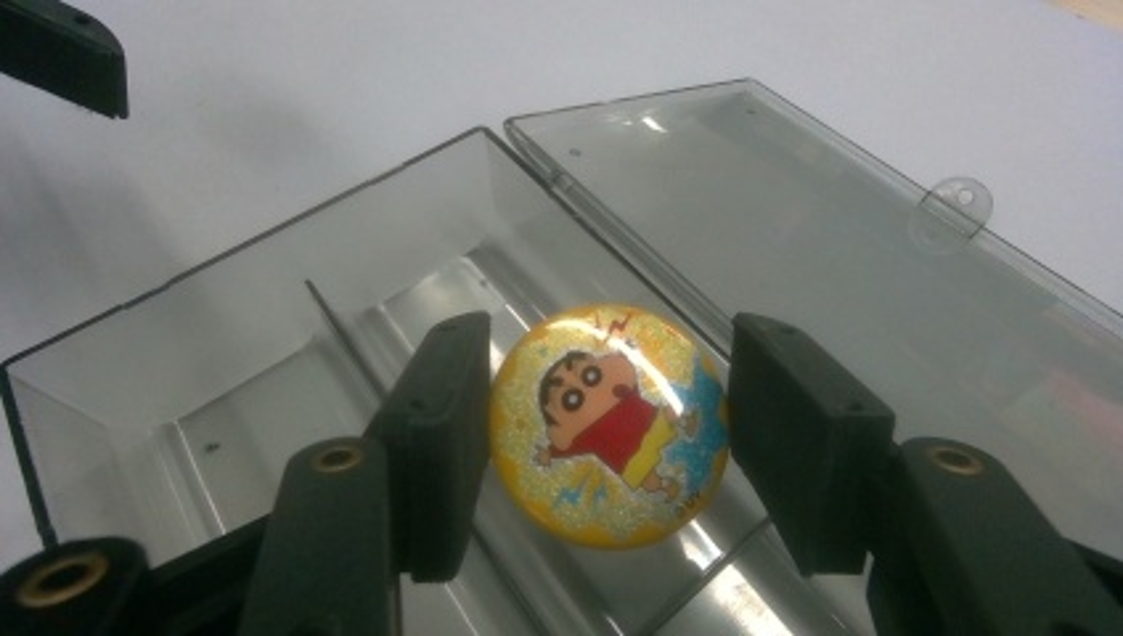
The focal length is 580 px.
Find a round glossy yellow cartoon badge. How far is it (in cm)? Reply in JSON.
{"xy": [610, 438], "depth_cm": 8.6}
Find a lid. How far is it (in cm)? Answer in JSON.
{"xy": [777, 229], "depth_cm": 19.6}
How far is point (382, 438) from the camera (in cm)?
7.1
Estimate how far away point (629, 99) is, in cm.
23.5
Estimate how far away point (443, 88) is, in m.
0.239
